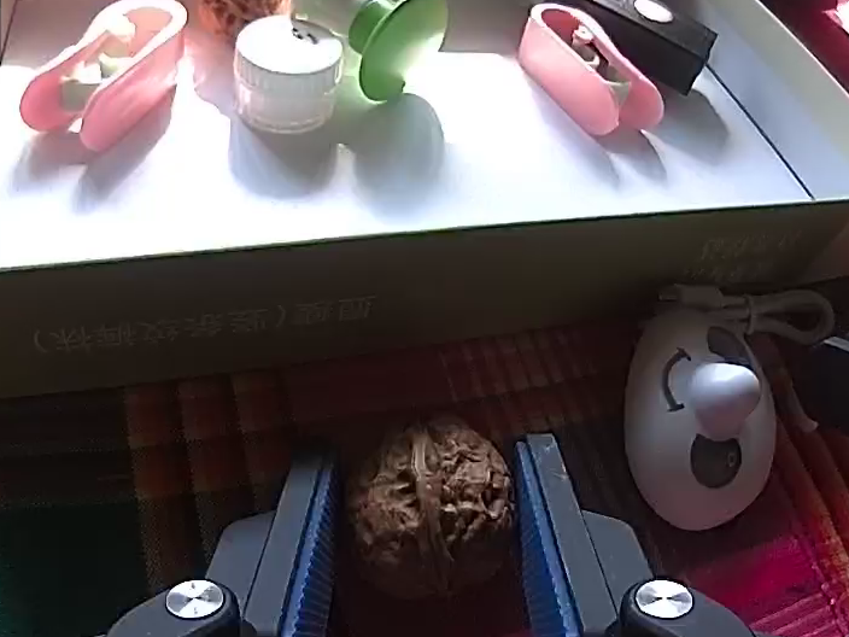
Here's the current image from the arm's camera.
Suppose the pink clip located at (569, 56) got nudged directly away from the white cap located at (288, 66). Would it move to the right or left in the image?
right
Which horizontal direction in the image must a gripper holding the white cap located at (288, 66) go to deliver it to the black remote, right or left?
right
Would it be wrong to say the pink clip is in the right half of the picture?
no
